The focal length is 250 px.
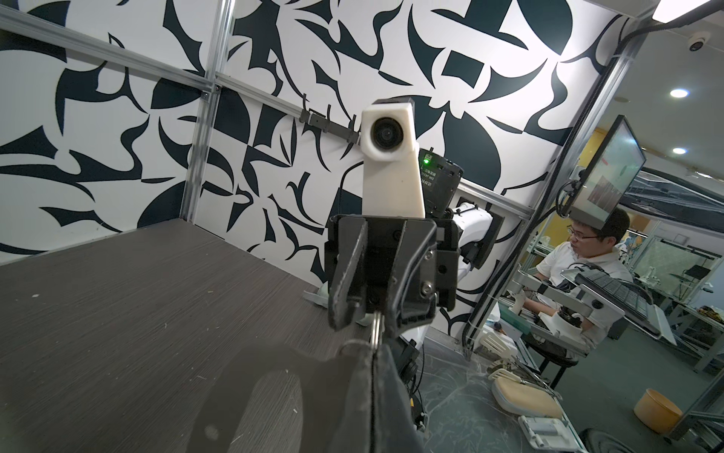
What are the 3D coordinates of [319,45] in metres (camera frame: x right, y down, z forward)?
(-0.151, -0.458, 0.725)

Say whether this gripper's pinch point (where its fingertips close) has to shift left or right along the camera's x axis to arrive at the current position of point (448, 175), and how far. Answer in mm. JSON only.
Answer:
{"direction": "right", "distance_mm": 76}

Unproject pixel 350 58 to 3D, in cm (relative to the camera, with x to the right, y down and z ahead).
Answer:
(-5.9, -42.0, 71.8)

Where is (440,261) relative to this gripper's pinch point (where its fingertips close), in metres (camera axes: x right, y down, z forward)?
(0.050, -0.022, 0.084)

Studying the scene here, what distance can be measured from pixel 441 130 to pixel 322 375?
642mm

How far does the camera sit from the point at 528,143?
68.6cm

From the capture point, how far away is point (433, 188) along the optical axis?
247mm

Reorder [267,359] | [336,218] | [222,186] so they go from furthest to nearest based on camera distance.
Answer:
[222,186]
[267,359]
[336,218]

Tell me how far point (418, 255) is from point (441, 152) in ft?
2.094

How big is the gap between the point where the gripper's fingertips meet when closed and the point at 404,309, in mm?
67

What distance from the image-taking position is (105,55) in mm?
518

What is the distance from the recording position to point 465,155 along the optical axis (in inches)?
28.25

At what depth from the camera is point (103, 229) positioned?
656mm

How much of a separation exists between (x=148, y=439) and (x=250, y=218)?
0.605 m

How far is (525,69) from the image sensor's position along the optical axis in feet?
2.152

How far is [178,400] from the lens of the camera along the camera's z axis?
39.5 cm

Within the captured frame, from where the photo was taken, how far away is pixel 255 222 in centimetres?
86.8

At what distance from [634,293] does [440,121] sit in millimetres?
652

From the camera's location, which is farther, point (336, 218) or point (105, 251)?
point (105, 251)

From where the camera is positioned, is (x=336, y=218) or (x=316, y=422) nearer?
(x=316, y=422)

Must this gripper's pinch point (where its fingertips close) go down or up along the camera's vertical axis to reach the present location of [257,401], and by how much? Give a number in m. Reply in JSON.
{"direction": "down", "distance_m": 0.247}

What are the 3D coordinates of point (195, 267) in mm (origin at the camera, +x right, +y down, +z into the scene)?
(-464, 126, 666)

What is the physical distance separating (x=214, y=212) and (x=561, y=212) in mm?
1020

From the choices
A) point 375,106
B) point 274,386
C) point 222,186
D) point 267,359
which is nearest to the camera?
point 375,106

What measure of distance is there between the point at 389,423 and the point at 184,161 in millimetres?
993

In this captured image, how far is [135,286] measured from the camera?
1.797 feet

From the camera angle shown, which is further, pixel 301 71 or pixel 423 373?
pixel 301 71
